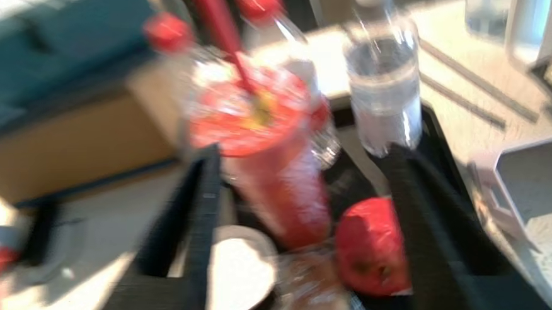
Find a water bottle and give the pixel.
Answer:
(382, 89)

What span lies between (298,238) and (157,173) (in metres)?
0.286

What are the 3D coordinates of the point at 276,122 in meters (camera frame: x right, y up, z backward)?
(0.000, 0.022, -0.269)

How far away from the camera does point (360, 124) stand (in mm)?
445

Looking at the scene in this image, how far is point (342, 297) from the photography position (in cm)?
35.5

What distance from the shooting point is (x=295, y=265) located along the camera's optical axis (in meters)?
0.392

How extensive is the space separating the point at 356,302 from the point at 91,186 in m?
0.423

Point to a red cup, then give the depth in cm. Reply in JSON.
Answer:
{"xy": [270, 171], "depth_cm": 28.4}

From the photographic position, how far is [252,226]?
45.3 cm

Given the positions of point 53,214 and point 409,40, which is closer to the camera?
point 409,40

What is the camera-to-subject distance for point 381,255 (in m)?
0.331

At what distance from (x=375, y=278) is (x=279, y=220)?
0.091 meters

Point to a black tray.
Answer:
(356, 181)

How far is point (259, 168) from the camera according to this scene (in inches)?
10.97

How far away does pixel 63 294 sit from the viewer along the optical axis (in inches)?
19.52

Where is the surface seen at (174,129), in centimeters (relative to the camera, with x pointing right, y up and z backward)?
(-14.6, 3.7, -58.7)

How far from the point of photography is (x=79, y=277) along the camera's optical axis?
507 millimetres

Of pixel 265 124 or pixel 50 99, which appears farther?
pixel 50 99

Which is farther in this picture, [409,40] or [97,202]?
[97,202]

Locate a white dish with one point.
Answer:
(236, 278)

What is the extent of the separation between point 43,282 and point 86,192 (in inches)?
5.36
